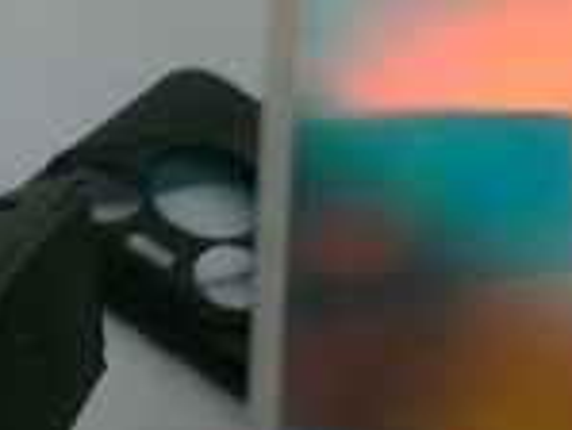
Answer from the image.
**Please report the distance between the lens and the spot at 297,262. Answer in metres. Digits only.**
0.115

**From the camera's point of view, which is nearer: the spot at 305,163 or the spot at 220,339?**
spot at 305,163

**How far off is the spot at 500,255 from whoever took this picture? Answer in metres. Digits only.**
0.115

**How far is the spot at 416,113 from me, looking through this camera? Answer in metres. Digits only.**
0.112

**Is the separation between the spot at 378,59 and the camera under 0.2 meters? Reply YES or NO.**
YES

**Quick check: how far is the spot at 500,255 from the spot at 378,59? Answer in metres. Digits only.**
0.032

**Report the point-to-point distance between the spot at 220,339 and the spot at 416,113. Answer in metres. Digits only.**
0.082

